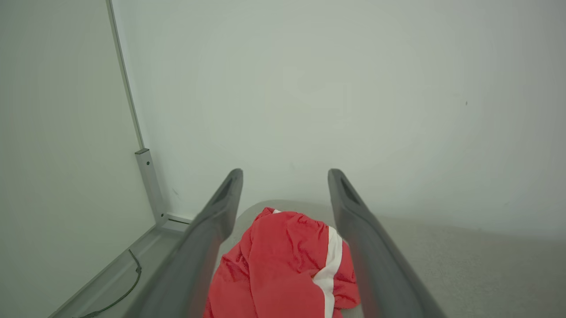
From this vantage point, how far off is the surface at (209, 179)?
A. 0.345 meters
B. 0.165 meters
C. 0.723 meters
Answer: C
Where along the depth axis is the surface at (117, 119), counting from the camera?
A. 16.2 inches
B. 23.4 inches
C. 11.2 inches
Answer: B
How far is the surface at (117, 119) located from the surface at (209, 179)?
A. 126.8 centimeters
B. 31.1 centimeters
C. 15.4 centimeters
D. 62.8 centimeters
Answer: B
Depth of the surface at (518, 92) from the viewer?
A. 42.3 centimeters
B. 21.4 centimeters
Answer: A
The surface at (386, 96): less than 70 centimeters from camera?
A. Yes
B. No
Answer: A
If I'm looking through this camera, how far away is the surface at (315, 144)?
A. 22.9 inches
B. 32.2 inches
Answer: A
